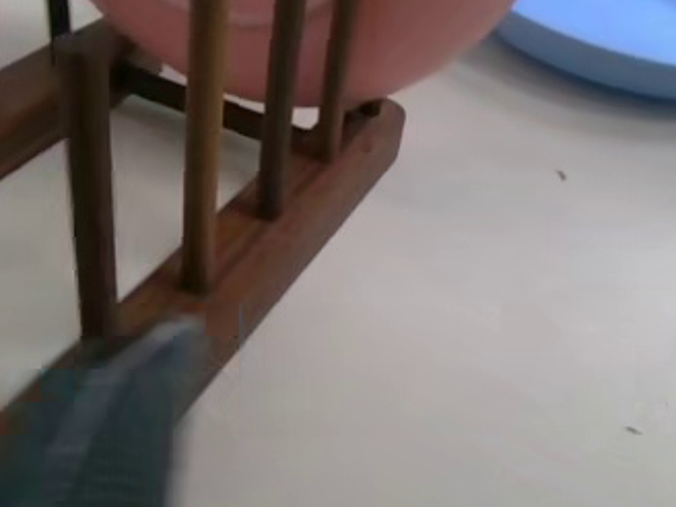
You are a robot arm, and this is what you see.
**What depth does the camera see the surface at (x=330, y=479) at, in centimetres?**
18.5 centimetres.

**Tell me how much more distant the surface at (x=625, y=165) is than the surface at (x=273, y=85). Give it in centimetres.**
11.1 centimetres farther.

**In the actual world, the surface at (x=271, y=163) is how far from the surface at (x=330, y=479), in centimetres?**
Somewhere around 8.7 centimetres.

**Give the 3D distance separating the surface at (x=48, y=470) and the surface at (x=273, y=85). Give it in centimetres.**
approx 15.6 centimetres

